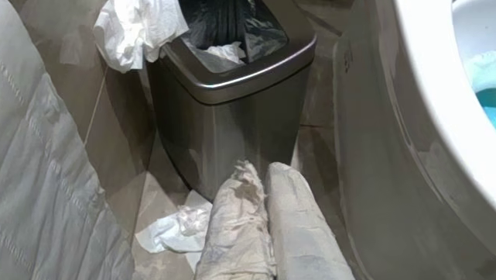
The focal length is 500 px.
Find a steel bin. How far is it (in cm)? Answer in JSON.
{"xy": [225, 81], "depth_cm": 58.1}
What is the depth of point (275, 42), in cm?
66.2
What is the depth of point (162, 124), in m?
0.74
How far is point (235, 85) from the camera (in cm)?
58.3
